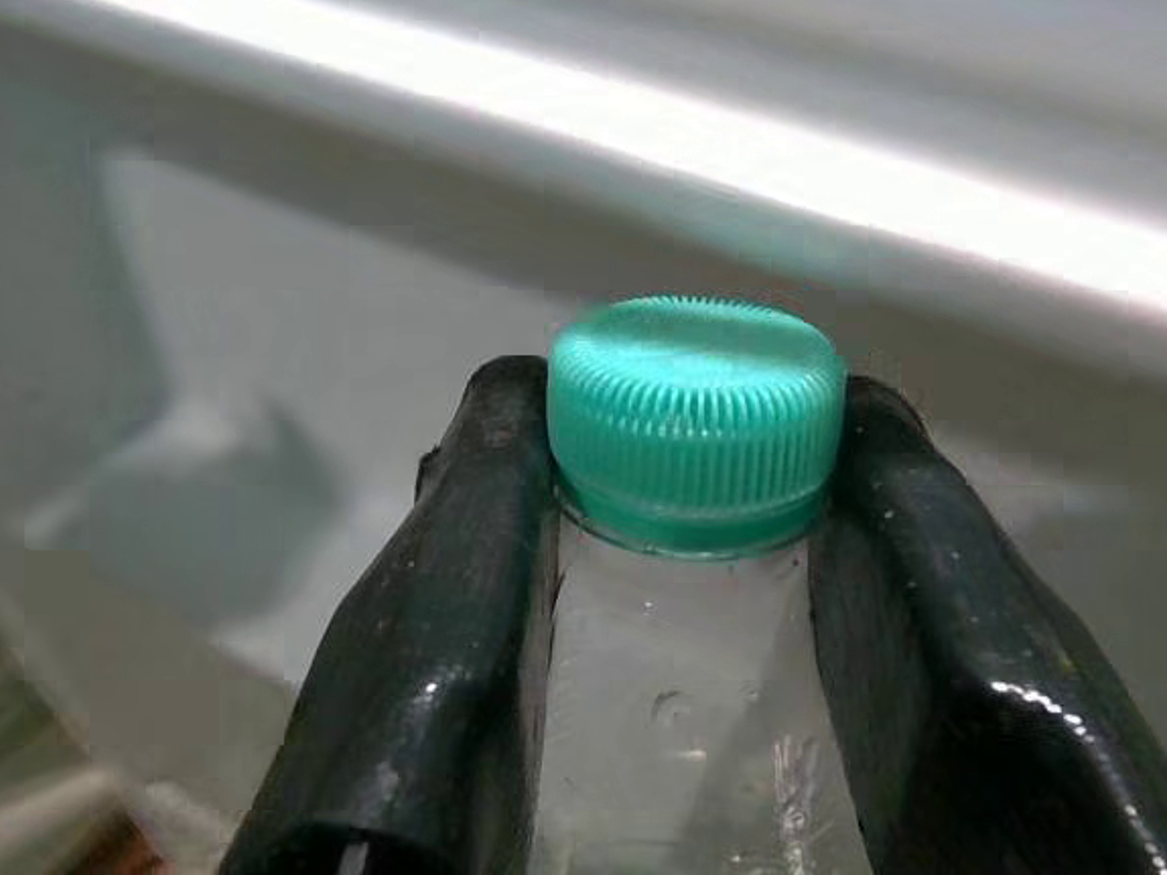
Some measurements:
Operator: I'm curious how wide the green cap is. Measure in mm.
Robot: ~28 mm
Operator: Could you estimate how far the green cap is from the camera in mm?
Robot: ~71 mm
